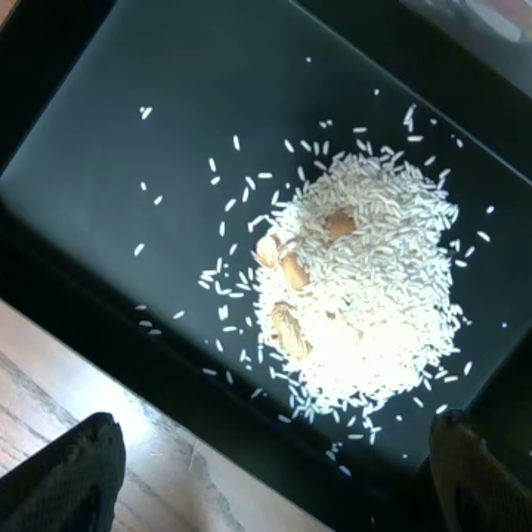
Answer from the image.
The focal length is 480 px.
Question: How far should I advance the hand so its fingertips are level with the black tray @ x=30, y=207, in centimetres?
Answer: 14.4

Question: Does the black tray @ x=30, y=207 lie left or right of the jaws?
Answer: left

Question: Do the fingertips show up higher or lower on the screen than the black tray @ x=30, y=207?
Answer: lower

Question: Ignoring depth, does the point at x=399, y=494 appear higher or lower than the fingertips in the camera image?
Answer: lower

